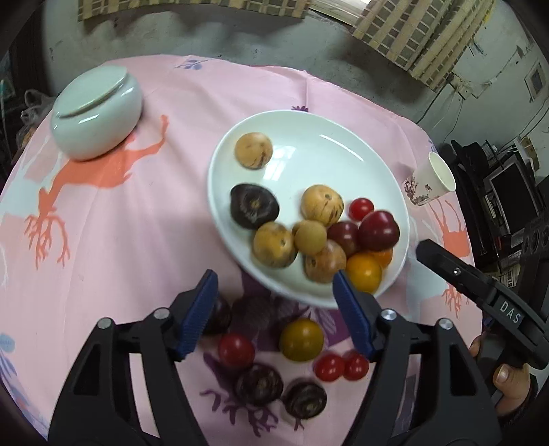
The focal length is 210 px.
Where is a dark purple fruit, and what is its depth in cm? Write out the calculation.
Location: (254, 206)
Endpoints: (230, 205), (279, 207)
Size in the image = √((279 - 230)² + (207 - 205)²) = 49 px
Real size ≈ 4.6 cm
Distance = focal length × real size / size in the image = 210 × 4.6 / 49 = 19.7 cm
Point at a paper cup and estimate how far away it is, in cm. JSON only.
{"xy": [431, 180], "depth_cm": 24.6}
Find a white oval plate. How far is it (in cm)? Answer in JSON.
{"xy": [315, 151], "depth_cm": 27.9}
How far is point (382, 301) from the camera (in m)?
0.221
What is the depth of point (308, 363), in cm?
17.0
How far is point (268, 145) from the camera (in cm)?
22.0
